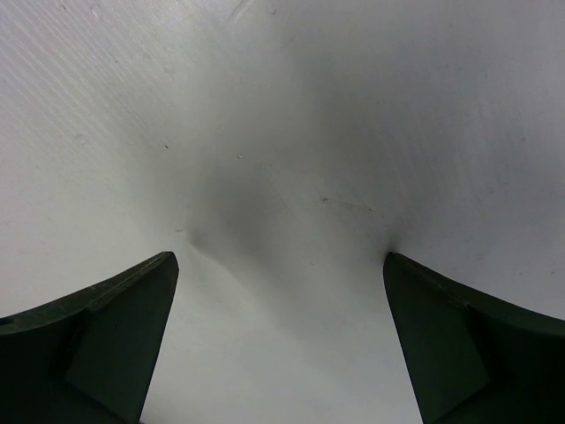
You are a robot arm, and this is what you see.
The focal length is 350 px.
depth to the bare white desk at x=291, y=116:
5 in
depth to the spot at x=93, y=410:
3 in
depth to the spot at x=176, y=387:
11 in
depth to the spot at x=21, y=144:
5 in
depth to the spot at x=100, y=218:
6 in
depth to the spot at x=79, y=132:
5 in
